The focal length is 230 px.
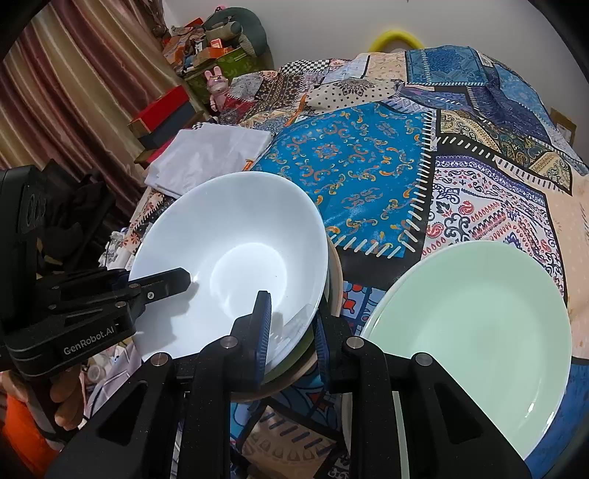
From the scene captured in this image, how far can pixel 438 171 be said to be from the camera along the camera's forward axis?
0.190 meters

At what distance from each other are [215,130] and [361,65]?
521mm

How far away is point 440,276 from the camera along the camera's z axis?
0.125m

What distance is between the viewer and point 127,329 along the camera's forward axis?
8.7 centimetres

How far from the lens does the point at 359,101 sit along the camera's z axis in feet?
1.443

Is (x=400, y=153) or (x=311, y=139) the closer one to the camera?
(x=400, y=153)

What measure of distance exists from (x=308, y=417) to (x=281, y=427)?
2.1 cm

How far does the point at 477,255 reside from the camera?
0.391ft

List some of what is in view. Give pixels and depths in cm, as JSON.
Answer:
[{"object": "white bowl", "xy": [235, 258], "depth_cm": 16.3}, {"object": "pale green plate", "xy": [475, 328], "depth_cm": 10.9}]

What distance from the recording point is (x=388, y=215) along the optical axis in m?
0.188

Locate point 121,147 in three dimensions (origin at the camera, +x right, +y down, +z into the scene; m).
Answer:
(-1.068, -0.624, 1.073)

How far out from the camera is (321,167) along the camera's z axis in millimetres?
254

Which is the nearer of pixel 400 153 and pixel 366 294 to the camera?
pixel 366 294

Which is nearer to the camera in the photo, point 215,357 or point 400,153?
point 215,357

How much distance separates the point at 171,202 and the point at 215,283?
56.2 centimetres

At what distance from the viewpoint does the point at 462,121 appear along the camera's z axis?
196 millimetres

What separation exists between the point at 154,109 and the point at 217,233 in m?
0.911

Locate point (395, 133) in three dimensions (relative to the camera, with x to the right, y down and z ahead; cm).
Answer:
(13.9, -14.4, 24.7)
